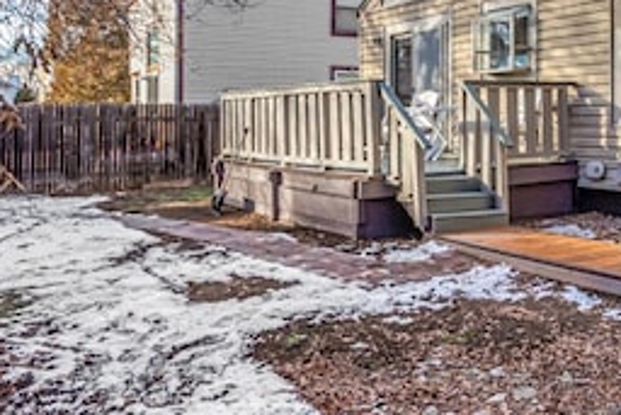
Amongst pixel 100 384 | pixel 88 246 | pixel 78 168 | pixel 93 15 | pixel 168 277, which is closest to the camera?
pixel 100 384

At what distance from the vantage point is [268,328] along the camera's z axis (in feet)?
15.2

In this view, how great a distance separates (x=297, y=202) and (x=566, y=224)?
2.96 m

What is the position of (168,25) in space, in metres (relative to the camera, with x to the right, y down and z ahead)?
(-2.92, -3.92, 16.72)

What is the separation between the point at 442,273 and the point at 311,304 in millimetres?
1111

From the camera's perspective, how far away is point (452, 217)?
22.5ft

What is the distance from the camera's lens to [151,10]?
49.3ft

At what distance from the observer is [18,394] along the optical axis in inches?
156

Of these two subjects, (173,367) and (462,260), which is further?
(462,260)

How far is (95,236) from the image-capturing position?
8.58 meters

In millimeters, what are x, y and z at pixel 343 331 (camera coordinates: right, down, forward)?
(212, 675, 4431)

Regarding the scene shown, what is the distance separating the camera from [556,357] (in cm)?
364

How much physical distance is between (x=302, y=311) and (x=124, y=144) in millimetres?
10080

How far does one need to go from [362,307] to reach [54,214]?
681 centimetres

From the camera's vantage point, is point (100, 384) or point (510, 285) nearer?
point (100, 384)

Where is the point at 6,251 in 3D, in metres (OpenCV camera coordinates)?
(-2.71, 0.33, 7.94)

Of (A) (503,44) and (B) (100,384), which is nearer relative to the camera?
(B) (100,384)

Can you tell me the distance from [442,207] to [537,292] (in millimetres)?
2140

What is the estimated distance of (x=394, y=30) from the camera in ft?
36.8

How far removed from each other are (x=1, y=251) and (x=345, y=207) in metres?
3.19

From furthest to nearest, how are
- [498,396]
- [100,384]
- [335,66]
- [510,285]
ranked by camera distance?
1. [335,66]
2. [510,285]
3. [100,384]
4. [498,396]

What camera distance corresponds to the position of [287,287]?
565 centimetres

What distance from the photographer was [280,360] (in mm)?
4042
